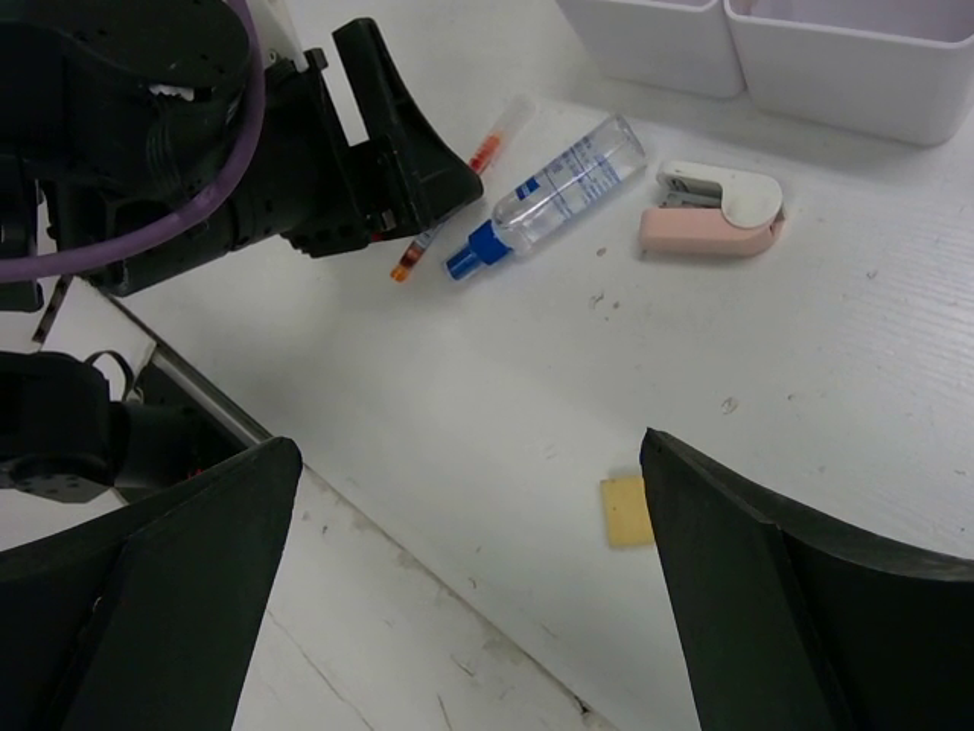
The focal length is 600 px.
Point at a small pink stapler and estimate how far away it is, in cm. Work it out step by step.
Location: (722, 212)
Edge pixels: (660, 206), (782, 213)
Size in the image = √((782 - 660)² + (213 - 206)²) = 122 px
Physical size ≈ 5.7 cm
Distance from the camera = focal length · physical size / size in the image = 600 · 5.7 / 122 = 28.0 cm
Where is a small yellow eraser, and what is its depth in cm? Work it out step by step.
Location: (624, 495)
Edge pixels: (621, 479), (632, 545)
Size in the image = √((632 - 621)² + (545 - 479)²) = 67 px
Physical size ≈ 3.1 cm
Distance from the camera = focal length · physical size / size in the image = 600 · 3.1 / 67 = 27.8 cm
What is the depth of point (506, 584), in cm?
32.2
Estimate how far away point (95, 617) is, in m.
0.07
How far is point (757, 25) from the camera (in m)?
0.24
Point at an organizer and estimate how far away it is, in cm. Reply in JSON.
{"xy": [674, 44], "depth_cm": 28.4}
